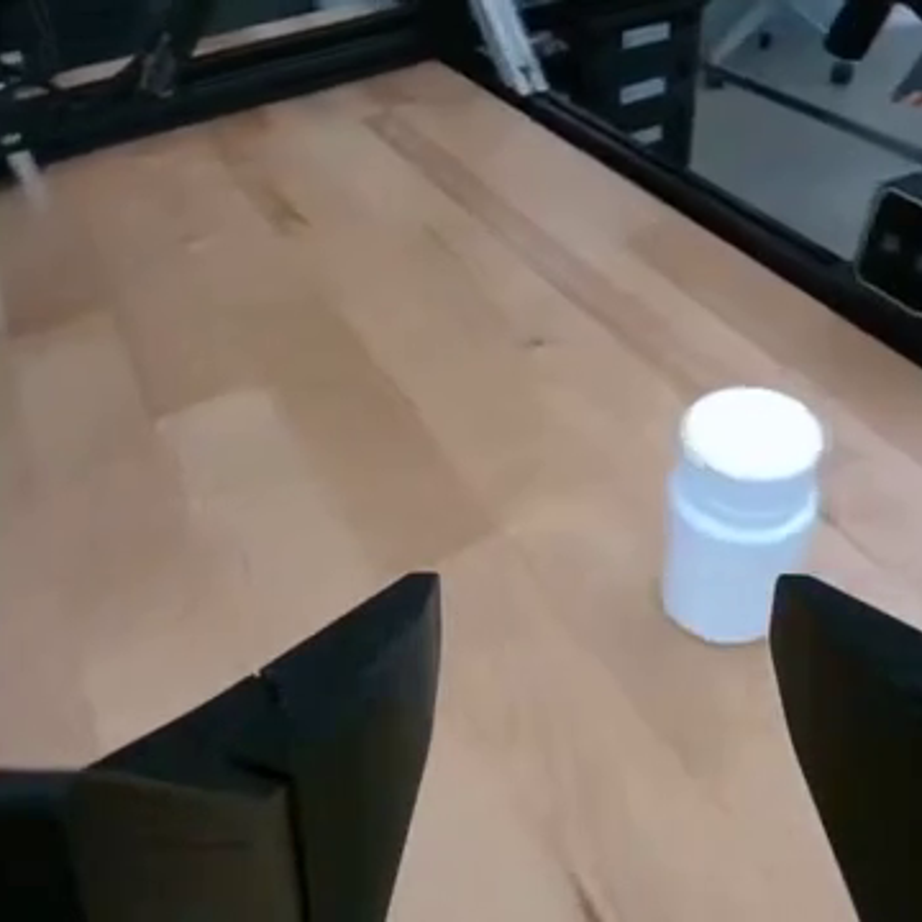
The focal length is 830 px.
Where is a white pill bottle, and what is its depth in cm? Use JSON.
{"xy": [741, 521], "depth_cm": 21.3}
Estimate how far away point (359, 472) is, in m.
0.31
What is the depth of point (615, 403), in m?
0.33
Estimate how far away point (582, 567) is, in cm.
27.4
